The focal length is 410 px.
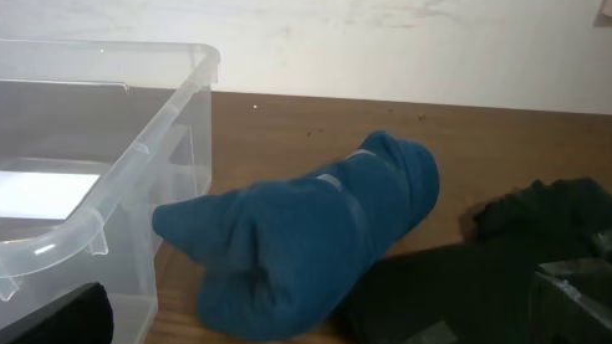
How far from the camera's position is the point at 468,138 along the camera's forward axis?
1.733 ft

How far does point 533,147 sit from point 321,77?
30.5cm

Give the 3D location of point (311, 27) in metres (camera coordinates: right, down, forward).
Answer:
(0.008, -0.207, 0.572)

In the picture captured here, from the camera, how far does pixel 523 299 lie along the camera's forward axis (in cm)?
24.4

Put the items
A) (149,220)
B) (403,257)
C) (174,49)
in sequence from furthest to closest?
1. (174,49)
2. (403,257)
3. (149,220)

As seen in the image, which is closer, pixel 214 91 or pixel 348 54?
pixel 348 54

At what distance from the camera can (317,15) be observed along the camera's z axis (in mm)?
561

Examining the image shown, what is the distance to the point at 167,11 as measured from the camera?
22.61 inches

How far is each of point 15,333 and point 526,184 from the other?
0.474 m

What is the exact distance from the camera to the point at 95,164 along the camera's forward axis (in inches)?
17.36

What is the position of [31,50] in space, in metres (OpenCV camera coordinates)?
(-0.269, -0.120, 0.386)

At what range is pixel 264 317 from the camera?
0.725 ft

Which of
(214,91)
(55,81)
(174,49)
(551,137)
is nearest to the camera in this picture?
(174,49)

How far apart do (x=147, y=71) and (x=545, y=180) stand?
0.436 meters

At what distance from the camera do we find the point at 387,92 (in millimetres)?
617

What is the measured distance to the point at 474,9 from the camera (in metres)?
0.541

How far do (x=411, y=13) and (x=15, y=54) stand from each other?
1.552 ft

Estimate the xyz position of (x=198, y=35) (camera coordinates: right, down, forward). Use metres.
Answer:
(-0.160, -0.204, 0.591)

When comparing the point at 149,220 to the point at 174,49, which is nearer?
the point at 149,220

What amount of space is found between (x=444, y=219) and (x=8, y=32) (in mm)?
688

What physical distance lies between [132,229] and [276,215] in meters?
0.079

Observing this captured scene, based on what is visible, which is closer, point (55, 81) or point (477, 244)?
point (477, 244)

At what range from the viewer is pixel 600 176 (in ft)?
1.509
